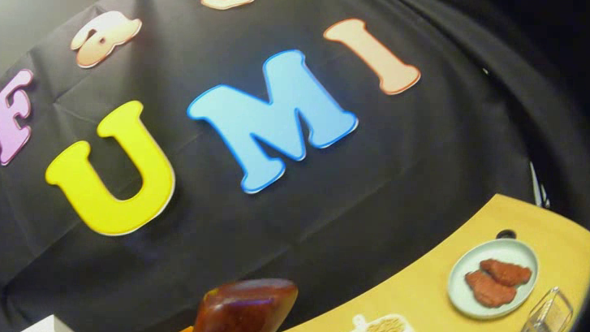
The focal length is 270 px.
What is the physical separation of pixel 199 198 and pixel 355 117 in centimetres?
46.0

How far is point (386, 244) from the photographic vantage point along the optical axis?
2.180 ft

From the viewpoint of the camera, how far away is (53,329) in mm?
129

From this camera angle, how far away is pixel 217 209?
584mm

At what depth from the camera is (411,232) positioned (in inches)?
26.67

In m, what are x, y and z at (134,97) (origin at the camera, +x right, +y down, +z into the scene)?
(-0.386, -0.224, 0.565)

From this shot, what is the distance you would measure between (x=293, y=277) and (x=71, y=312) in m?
0.673

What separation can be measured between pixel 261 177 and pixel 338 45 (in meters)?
0.495

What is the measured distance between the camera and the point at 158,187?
548 millimetres

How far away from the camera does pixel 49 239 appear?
45.1 centimetres

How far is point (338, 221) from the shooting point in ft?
2.118

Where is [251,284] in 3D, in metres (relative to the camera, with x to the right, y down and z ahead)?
(-0.011, 0.038, 0.066)

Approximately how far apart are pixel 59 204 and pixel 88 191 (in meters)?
0.113

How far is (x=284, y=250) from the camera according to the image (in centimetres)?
61.0

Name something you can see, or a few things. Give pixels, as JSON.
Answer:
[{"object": "wire holder", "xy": [540, 326]}, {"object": "plate", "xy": [493, 278]}]
